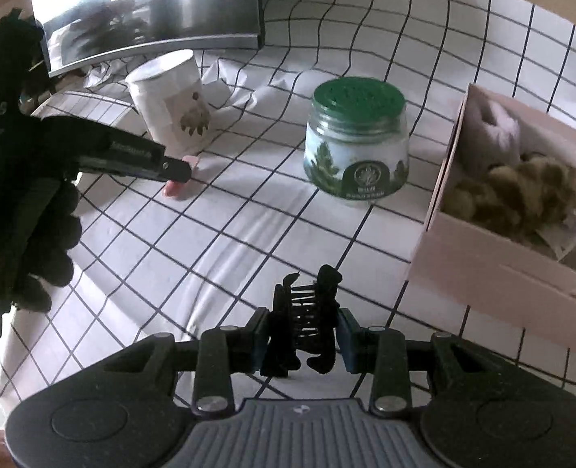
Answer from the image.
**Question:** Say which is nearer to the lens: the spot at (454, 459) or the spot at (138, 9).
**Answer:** The closer one is the spot at (454, 459).

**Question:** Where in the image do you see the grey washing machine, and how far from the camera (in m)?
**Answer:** There isn't a grey washing machine in this view.

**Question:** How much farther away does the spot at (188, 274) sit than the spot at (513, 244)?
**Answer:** About 0.090 m further away.

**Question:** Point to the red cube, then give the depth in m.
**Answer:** I can't tell, because I don't see any red cube.

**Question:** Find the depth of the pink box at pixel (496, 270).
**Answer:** It's roughly 0.139 m from the lens.

